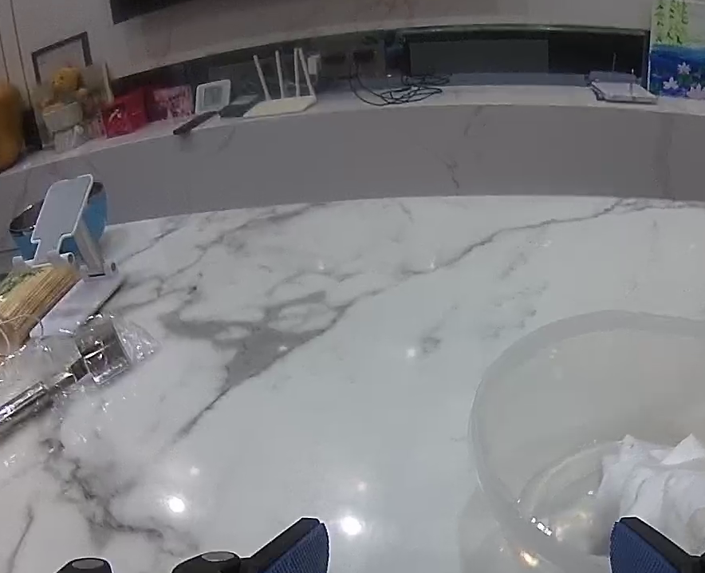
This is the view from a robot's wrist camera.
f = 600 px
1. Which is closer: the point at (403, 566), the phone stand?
the point at (403, 566)
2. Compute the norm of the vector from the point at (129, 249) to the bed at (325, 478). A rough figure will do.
not in view
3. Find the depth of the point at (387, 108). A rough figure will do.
about 1506 mm
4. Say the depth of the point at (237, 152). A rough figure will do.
about 1676 mm
